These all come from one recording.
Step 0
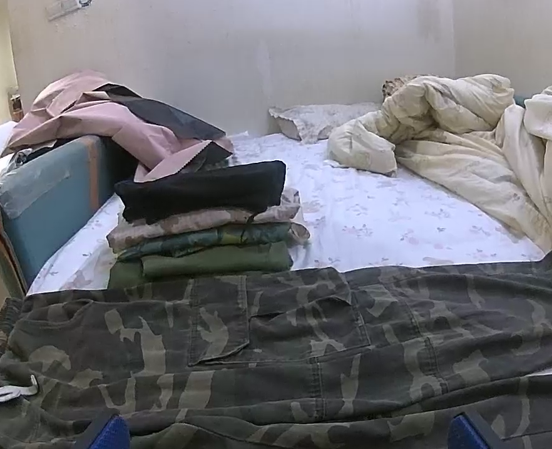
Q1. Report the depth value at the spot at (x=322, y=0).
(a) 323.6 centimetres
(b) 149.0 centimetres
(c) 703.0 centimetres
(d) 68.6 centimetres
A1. b

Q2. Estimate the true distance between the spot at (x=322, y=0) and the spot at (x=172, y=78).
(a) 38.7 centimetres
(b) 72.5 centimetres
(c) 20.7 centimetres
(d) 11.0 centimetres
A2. b

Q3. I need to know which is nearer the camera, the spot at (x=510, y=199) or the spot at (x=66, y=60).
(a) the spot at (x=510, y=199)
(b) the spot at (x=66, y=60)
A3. a

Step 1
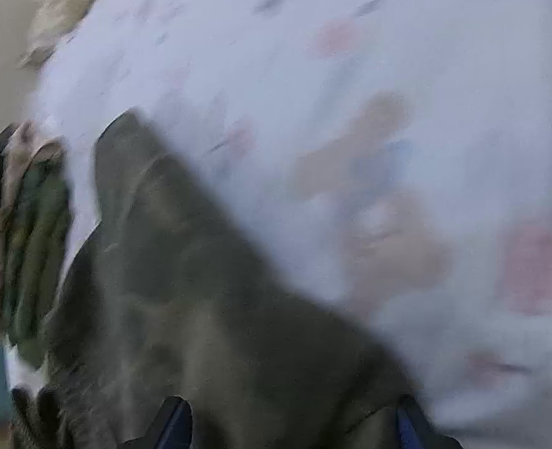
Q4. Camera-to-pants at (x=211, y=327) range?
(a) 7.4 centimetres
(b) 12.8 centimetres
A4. b

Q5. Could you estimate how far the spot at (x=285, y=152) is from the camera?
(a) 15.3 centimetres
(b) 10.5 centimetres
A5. a

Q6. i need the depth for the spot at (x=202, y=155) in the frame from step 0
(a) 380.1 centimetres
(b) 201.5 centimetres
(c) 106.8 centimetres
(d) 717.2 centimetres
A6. c

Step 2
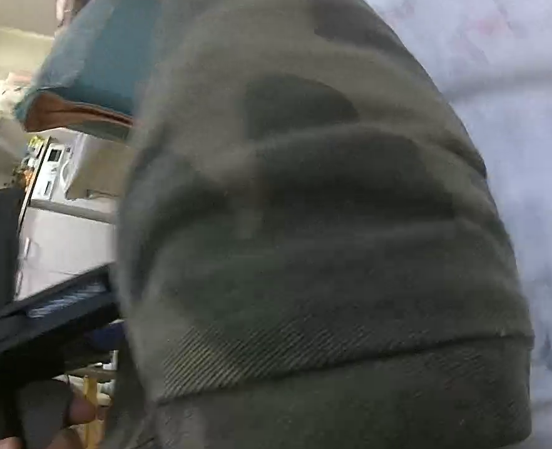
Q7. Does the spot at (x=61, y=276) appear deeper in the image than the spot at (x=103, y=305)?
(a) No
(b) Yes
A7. b

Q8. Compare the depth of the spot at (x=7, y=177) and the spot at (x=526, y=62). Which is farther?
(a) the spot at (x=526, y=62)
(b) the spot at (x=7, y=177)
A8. b

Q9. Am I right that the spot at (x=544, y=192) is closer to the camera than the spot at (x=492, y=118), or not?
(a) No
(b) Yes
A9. b

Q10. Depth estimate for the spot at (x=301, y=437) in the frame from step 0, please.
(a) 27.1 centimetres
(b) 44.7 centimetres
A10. a

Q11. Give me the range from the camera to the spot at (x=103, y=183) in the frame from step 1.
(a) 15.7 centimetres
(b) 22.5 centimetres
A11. b

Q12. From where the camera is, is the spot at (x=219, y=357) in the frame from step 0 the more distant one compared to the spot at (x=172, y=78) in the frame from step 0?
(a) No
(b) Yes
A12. a

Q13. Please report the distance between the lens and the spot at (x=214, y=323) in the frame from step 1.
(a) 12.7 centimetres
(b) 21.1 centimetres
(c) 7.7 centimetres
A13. a

